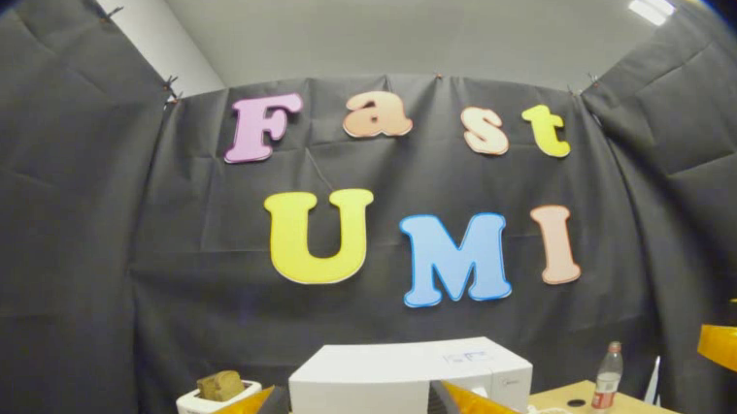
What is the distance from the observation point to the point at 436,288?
951 millimetres

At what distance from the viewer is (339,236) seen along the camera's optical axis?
0.999 m

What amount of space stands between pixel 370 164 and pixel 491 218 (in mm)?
481

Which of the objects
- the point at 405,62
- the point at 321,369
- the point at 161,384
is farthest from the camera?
the point at 405,62

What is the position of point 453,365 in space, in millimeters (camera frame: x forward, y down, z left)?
(495, 330, -166)

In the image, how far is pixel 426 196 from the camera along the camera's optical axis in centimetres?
106.2

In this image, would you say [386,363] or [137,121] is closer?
[386,363]

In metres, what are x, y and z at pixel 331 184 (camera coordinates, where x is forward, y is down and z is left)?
(1.073, -0.090, 0.127)

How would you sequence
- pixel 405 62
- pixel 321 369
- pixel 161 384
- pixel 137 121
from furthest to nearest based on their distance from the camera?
1. pixel 405 62
2. pixel 137 121
3. pixel 161 384
4. pixel 321 369

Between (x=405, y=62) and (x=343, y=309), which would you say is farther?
(x=405, y=62)

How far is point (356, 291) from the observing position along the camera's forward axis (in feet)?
3.048

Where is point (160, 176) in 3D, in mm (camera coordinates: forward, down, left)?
(992, -162, 784)

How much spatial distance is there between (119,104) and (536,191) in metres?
1.627

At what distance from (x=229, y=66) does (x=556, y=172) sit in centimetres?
287.7

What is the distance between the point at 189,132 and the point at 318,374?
1.155m

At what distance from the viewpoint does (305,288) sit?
914 mm

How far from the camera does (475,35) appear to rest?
81.57 inches

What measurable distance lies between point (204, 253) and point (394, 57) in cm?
239.8

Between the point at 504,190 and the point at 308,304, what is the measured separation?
0.833m

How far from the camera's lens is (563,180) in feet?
3.603

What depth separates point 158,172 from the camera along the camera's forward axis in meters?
0.998

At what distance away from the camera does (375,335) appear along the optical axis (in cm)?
88.7

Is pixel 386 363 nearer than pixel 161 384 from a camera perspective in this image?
Yes
